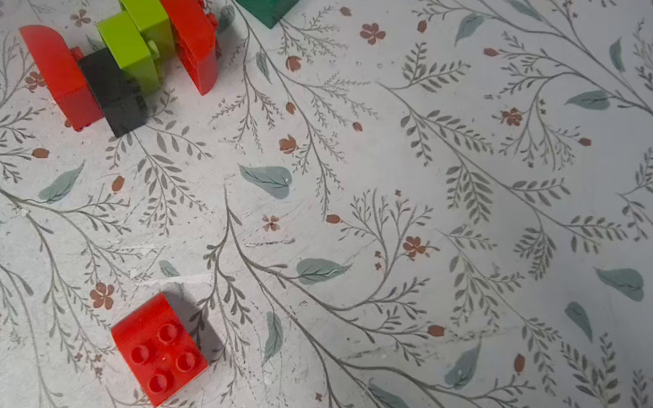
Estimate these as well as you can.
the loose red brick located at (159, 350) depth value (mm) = 196
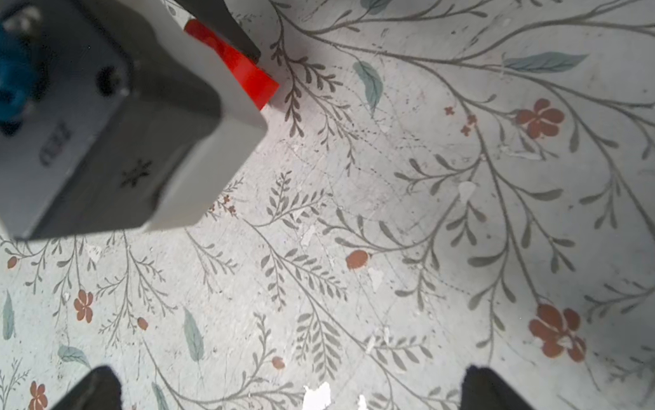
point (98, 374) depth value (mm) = 91
